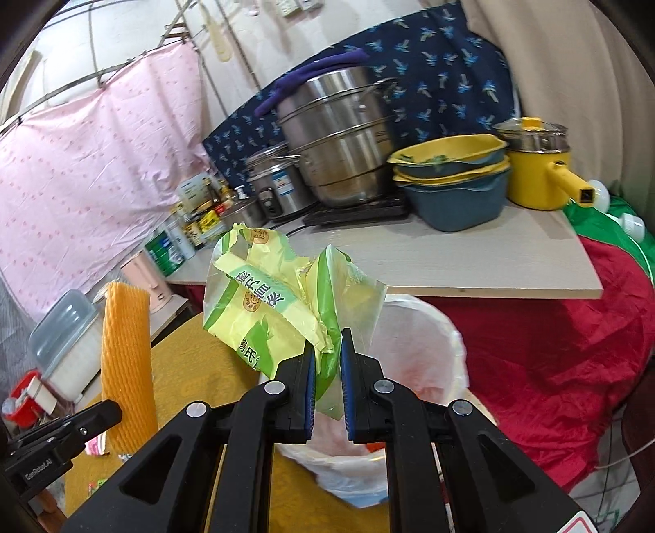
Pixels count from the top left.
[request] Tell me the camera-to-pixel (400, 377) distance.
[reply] 43.4 cm
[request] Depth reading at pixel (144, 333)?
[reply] 15.7 cm
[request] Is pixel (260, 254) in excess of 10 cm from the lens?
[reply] yep
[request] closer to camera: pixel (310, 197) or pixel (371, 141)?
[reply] pixel (371, 141)
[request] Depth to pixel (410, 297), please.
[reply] 33.8 cm
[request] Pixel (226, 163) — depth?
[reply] 119.1 cm
